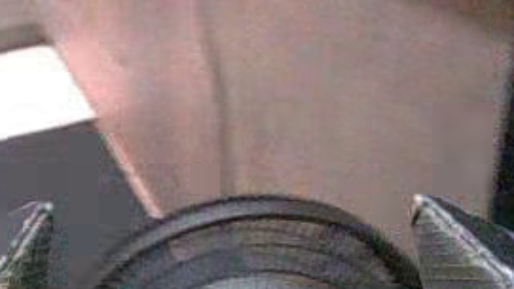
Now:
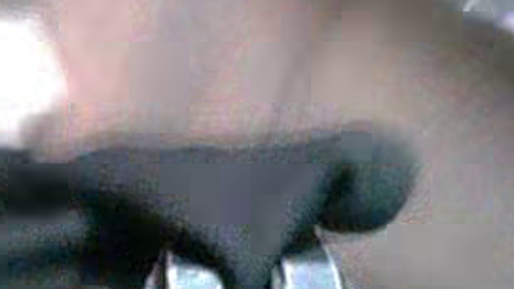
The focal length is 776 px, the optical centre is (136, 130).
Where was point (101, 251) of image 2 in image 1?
moved
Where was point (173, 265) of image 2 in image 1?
moved
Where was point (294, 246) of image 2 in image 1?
on the gripper
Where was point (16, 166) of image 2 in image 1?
on the gripper
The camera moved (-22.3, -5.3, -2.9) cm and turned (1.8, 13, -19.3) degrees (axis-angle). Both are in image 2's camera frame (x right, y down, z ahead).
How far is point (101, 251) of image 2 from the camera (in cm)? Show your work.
In image 1: it moved, so can't triangulate
Estimated depth ≈ 10.3 cm
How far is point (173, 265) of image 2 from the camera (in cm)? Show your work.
In image 1: it moved, so can't triangulate
Estimated depth ≈ 8.5 cm
